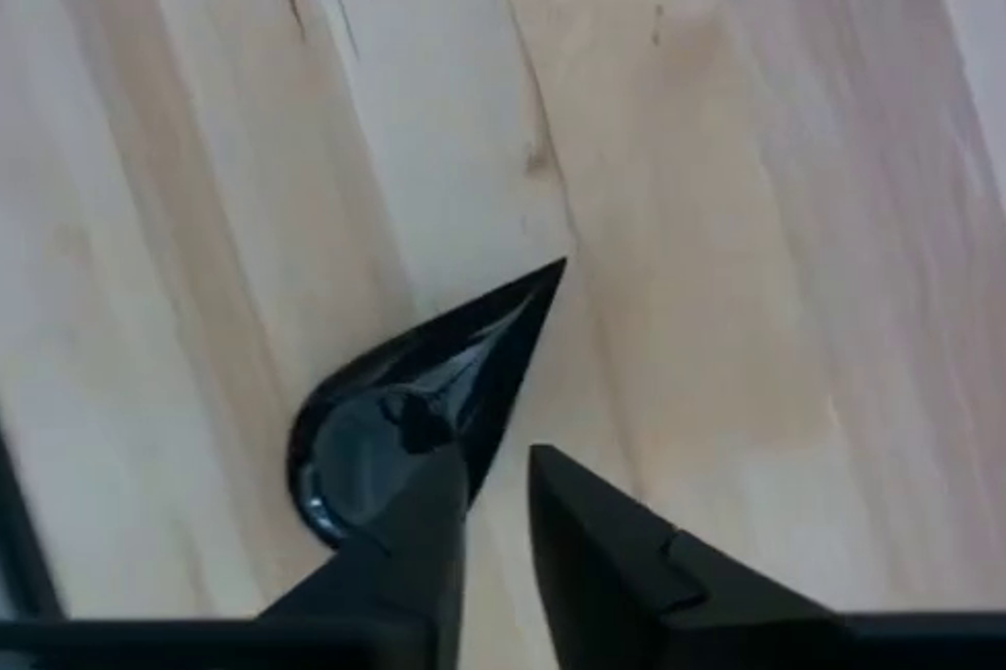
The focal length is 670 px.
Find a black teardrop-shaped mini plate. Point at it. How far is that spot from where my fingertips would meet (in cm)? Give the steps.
Where the fingertips would meet: at (510, 481), depth ≈ 10.9 cm
Black teardrop-shaped mini plate: at (419, 394), depth ≈ 15.9 cm
Forward = object depth − fingertip depth = 15.9 − 10.9 = 5.0 cm
Right of the fingertips ≈ -1.7 cm
Down from the fingertips ≈ -1.2 cm
Straight-line distance = √(forward² + right² + down²) = √(5.0² + (-1.7)² + (-1.2)²) = 5.4 cm
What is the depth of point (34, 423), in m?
0.206
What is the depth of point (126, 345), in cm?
19.5
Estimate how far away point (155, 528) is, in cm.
20.1
